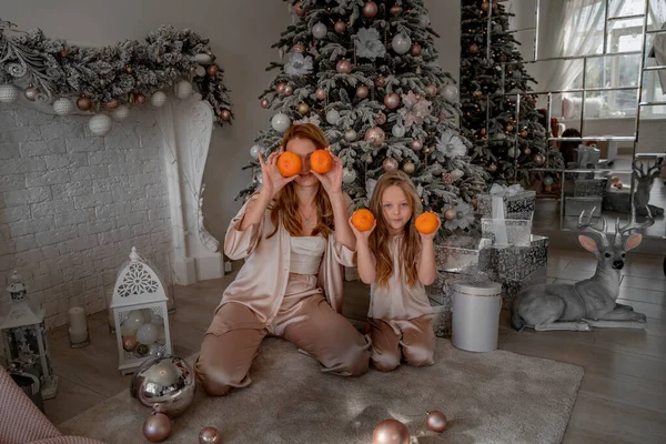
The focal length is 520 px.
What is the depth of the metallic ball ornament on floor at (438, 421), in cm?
204.1
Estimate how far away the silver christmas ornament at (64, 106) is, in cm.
313.9
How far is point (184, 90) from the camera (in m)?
3.89
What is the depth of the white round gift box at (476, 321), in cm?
279.1
